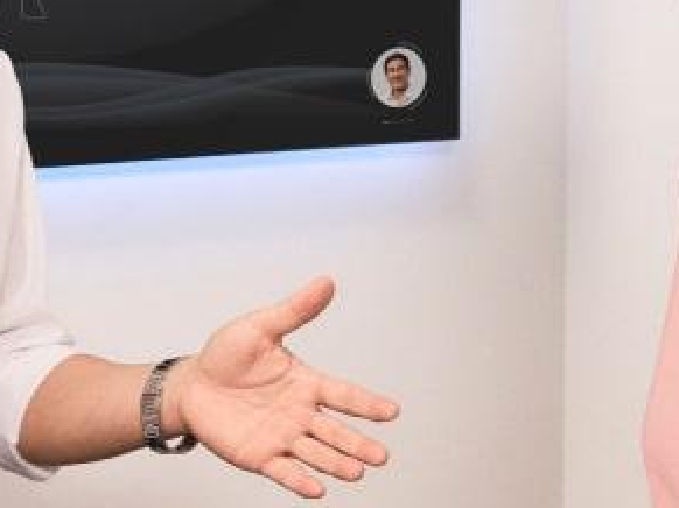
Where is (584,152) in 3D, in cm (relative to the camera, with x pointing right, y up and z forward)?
(44, 18, 367)

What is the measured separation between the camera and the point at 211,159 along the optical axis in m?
3.24

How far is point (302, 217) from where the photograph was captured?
337 cm

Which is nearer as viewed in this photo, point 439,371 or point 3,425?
point 3,425

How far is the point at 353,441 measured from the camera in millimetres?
1934

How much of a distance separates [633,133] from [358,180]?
0.50m

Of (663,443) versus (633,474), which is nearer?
(663,443)

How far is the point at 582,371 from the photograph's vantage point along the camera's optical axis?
3.72 meters

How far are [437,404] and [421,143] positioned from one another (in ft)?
1.53

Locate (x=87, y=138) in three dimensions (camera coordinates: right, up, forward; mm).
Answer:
(-376, 172, 3037)

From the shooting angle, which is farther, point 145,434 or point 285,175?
point 285,175

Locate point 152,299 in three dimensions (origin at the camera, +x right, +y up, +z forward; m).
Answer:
(-0.29, -0.07, 3.22)

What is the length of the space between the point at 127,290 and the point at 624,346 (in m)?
0.94

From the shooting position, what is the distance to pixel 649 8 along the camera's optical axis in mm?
3481

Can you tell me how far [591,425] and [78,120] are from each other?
1201 mm

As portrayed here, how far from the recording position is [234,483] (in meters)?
3.37

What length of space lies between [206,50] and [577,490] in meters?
1.16

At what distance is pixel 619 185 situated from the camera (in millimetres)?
3591

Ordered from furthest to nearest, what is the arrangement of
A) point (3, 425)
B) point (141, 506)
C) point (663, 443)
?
point (141, 506) → point (3, 425) → point (663, 443)

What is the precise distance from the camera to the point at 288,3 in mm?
3245

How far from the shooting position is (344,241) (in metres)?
3.44

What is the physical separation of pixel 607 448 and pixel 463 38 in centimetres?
78

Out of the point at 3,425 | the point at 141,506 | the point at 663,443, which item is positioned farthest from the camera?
the point at 141,506
